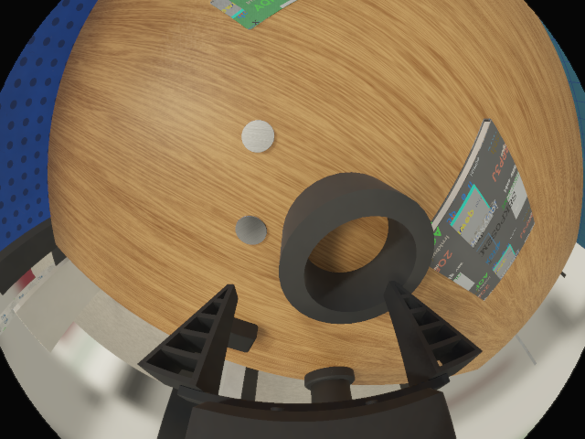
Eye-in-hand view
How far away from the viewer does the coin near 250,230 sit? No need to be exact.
16cm.

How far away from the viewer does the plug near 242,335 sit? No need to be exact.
18cm.

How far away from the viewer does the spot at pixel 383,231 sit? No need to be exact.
16cm.

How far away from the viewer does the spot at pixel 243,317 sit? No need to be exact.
20cm.

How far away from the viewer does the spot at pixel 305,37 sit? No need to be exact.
10cm.

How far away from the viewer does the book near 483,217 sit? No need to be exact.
14cm.

